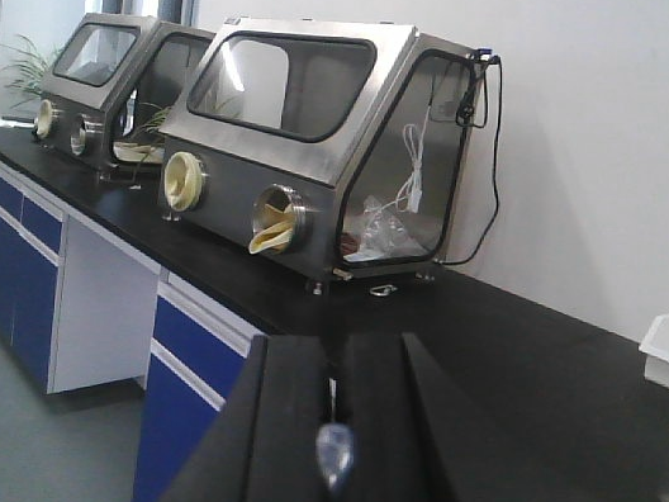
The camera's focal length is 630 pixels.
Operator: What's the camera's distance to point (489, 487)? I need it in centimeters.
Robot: Maybe 7.8 cm.
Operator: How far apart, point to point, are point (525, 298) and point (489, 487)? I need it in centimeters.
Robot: It comes to 151.3 cm.
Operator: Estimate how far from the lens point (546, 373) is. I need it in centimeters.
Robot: The camera is 108.4 cm from point (546, 373).
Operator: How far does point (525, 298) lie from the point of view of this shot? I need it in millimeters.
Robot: Looks like 1522 mm.
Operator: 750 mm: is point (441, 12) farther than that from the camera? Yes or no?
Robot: Yes
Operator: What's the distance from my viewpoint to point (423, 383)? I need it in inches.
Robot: Looks like 4.0 in.
